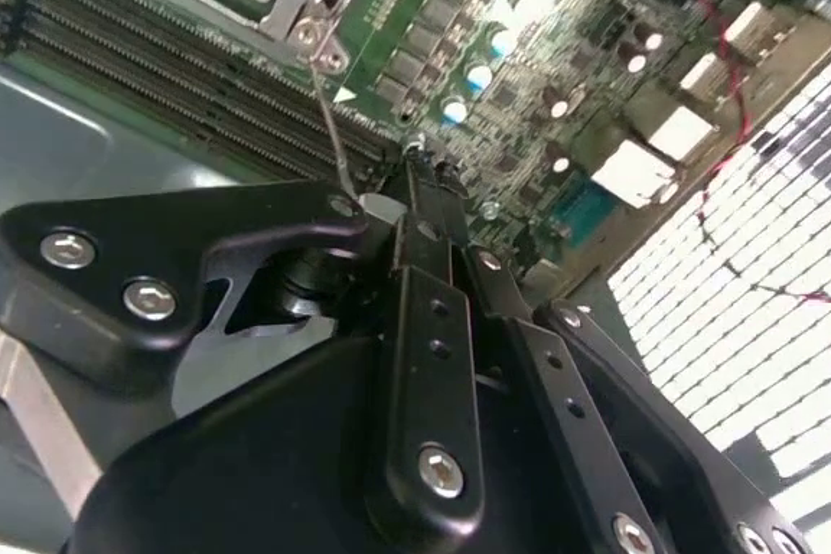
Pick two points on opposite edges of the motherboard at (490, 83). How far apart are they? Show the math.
True span ≈ 24.6 cm
Edges: (48, 83), (801, 83)
Apparent span = 801 − 48 = 753 px
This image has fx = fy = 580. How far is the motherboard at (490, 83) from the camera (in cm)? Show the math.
Depth = focal length × true span / apparent span = 580 × 24.6 / 753 = 18.9 cm
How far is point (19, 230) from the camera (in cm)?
6.8
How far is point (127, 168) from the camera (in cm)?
20.3
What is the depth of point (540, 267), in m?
0.21
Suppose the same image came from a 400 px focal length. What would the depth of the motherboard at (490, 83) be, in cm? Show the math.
Depth = focal length × true span / apparent span = 400 × 24.6 / 753 = 13.1 cm
